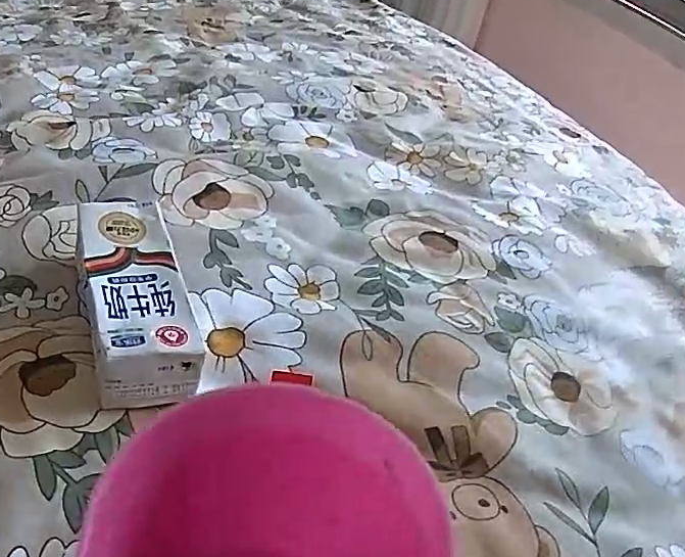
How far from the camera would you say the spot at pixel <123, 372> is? 260 mm
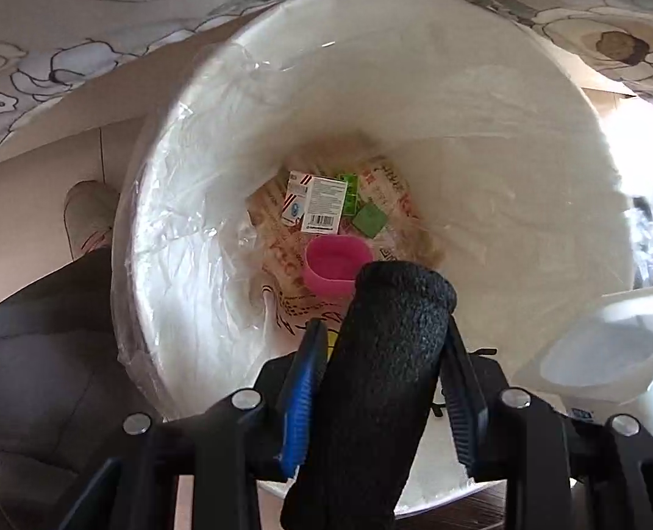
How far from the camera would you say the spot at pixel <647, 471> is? 45 mm
